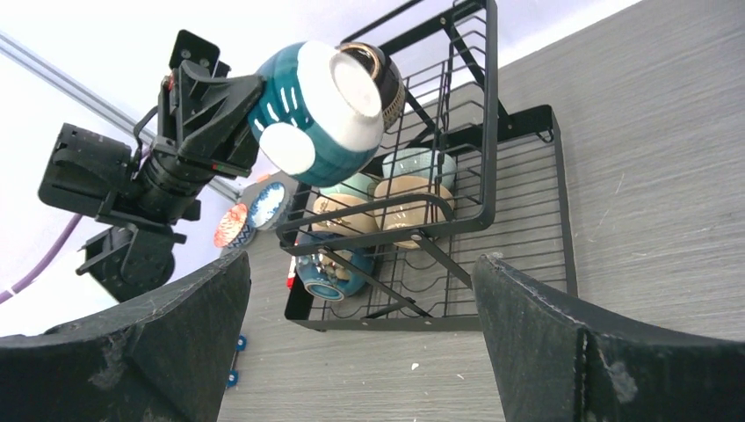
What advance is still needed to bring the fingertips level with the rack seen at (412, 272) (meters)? 0.216m
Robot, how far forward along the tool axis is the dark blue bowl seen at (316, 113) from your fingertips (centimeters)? 13.5cm
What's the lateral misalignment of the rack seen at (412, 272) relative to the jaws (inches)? Right: 2.8in
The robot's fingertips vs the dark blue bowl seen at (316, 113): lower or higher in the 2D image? Lower
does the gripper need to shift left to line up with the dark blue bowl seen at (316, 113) Yes
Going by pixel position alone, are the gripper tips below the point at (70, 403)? No
